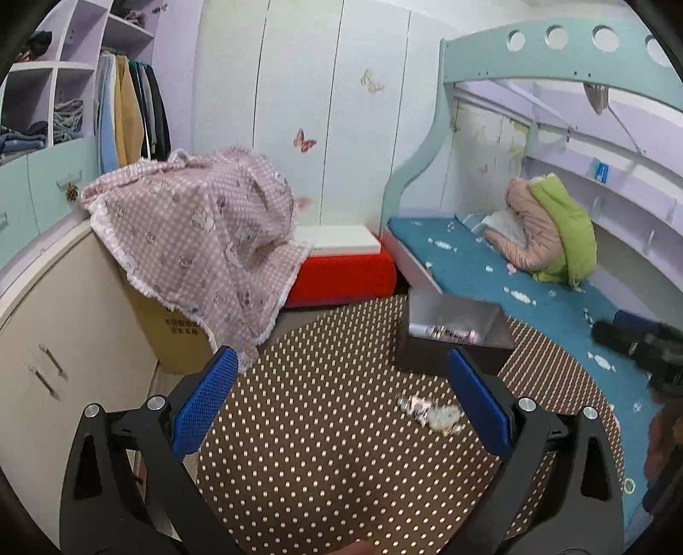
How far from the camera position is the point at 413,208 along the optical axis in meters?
1.607

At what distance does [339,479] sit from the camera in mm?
191

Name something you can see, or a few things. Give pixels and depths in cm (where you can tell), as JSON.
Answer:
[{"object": "dotted table", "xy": [320, 448], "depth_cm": 21.9}, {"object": "open box", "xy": [452, 337]}]

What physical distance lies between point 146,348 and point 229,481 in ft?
3.311

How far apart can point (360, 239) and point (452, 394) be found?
117.9 centimetres

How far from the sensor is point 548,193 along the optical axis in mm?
1034

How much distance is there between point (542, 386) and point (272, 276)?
1.107 meters

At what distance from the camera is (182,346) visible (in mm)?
896

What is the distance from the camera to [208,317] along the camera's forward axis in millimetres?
779

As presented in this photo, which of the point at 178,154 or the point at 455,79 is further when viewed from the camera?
the point at 455,79

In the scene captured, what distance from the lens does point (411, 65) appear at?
1109 millimetres

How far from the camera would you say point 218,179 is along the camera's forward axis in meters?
0.681

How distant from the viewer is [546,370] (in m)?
0.297

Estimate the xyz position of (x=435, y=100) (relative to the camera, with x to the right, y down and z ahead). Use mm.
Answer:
(567, -1048, 1250)

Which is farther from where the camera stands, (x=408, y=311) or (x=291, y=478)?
(x=408, y=311)

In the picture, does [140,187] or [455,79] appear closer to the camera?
[140,187]

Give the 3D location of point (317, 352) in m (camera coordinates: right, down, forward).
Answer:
(-0.031, 0.101, 0.332)

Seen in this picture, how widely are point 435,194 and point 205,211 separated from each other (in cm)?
141.5
